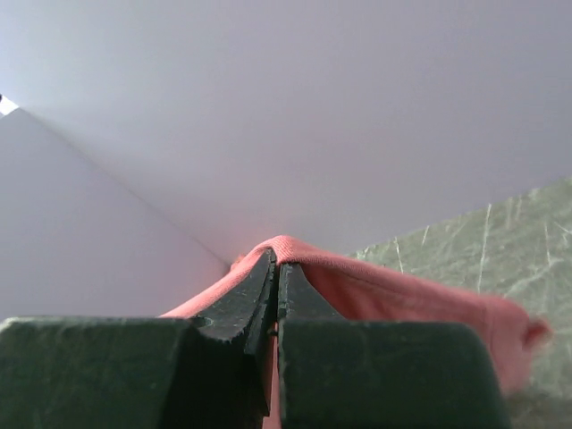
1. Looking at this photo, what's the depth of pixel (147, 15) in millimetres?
662 millimeters.
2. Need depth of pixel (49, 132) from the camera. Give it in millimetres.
933 millimeters.
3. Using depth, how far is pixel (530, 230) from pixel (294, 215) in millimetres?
550 millimeters.
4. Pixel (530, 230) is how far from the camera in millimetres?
695 millimeters.
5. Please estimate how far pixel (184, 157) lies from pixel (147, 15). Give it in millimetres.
339 millimeters.
